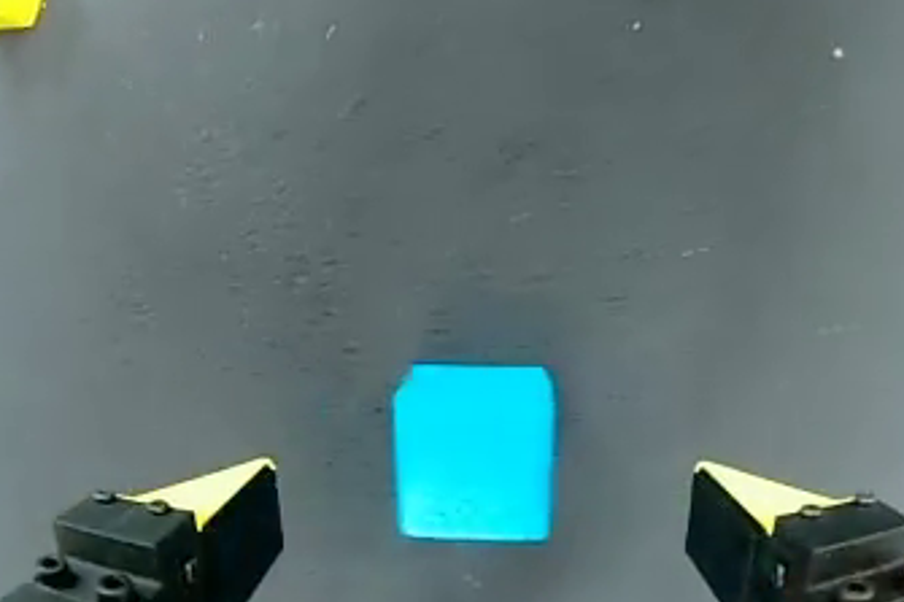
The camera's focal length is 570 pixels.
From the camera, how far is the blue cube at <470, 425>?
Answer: 10.3 centimetres
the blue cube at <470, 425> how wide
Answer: 3.0 centimetres
